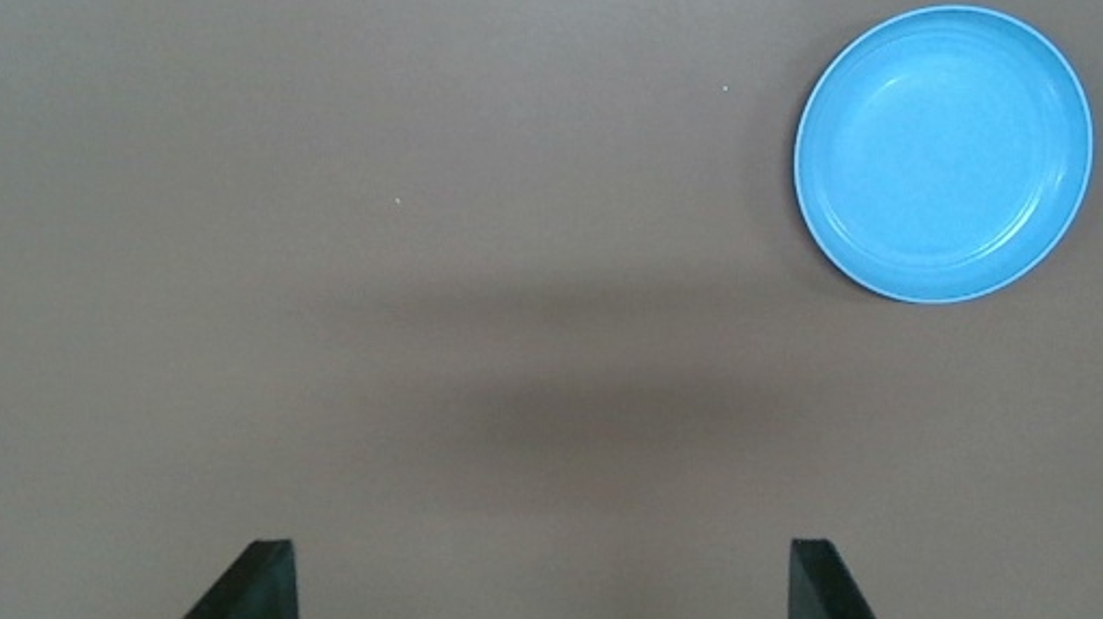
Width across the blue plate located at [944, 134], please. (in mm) I'd put it at 194 millimeters.
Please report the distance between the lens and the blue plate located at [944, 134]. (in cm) 56.6 centimeters.
